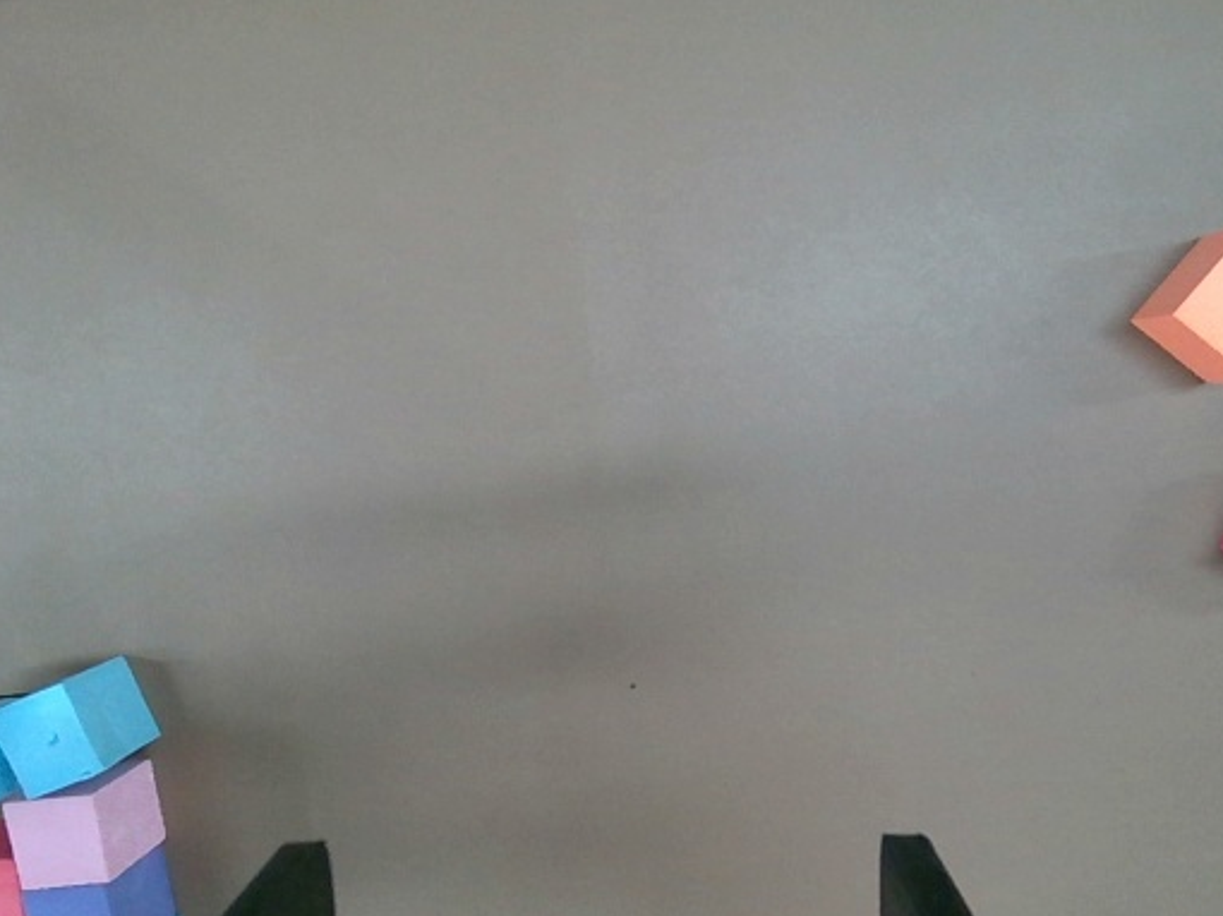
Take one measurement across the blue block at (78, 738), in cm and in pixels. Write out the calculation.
Real size ≈ 6.0 cm
Opposite edges: (55, 687), (95, 774)
Size in pixels = √((95 - 55)² + (774 - 687)²) = 96 px
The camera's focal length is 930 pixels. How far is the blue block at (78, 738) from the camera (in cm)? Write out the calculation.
Depth = focal length · real size / size in pixels = 930 · 6.0 / 96 = 58.1 cm
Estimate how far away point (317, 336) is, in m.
0.59
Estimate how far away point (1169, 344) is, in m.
0.53
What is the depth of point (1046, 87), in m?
0.53
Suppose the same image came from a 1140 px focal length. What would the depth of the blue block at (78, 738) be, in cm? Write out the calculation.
Depth = focal length · real size / size in pixels = 1140 · 6.0 / 96 = 71.2 cm
